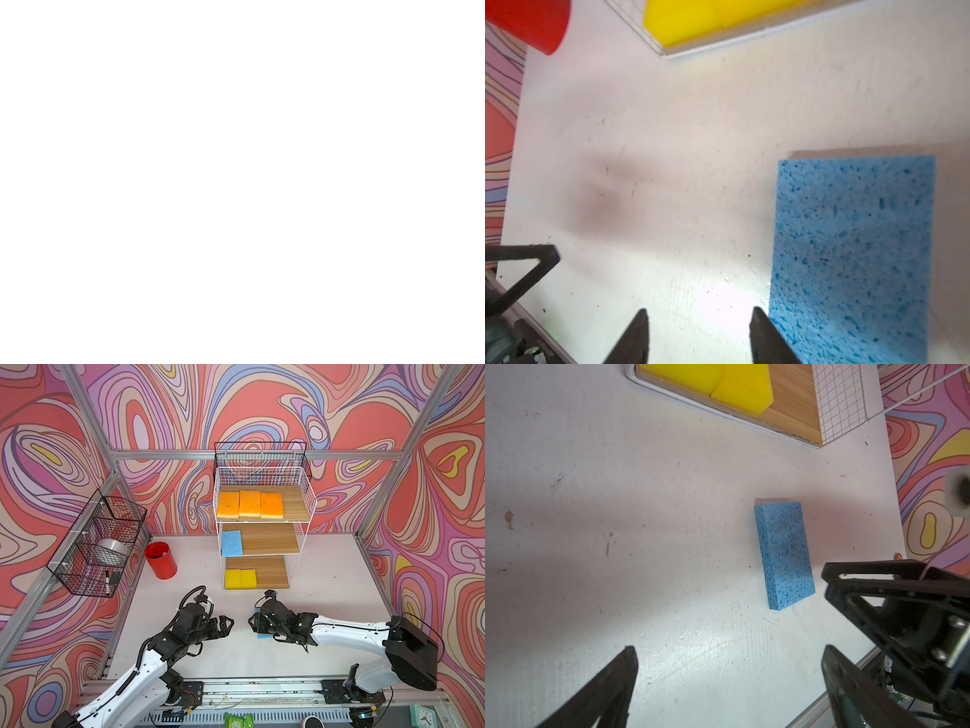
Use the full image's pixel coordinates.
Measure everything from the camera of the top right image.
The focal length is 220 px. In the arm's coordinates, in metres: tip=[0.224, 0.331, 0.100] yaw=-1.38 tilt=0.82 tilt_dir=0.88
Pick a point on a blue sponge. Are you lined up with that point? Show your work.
Blue sponge: at (852, 264)
Where the gripper would land if it went straight down: (759, 279)
Gap right in the image ≈ 0.059 m
Gap up in the image ≈ 0.017 m
Image right, in the arm's axes = (cos(yaw), sin(yaw)) = (cos(-1.38), sin(-1.38)) = (0.190, -0.982)
Image up, in the arm's axes = (-sin(yaw), cos(yaw)) = (0.982, 0.190)
Move = gap right × image right + gap up × image up = 0.059 × (0.190, -0.982) + 0.017 × (0.982, 0.190) = (0.028, -0.055) m
Goal = tip + move = (0.224, 0.331) + (0.028, -0.055) = (0.252, 0.276) m
Distance to move = √(0.028² + (-0.055)²) = 0.062 m
Lined up (within 0.02 m)? 0.062 ≥ 0.02, so no
